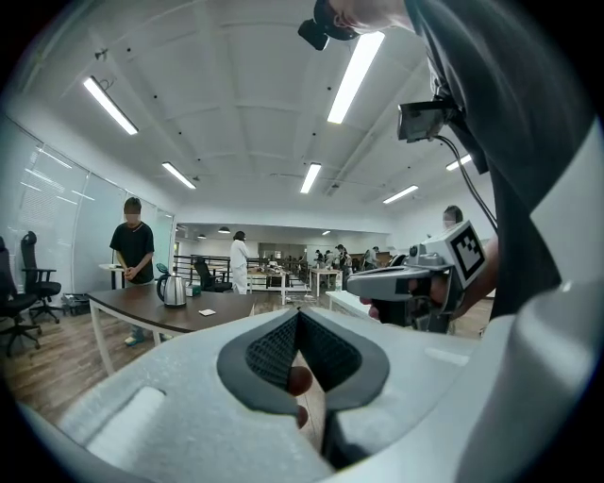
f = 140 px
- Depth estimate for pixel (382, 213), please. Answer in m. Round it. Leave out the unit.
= 5.4
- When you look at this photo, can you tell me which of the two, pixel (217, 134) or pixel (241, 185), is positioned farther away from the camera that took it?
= pixel (241, 185)
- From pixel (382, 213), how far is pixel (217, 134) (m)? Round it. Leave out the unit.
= 6.2
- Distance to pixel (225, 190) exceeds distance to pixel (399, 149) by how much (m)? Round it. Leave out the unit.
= 2.1
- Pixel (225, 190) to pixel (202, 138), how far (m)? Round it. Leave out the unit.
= 2.2
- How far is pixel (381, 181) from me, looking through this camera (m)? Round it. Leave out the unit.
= 4.0
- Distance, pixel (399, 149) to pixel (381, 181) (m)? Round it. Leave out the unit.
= 1.5
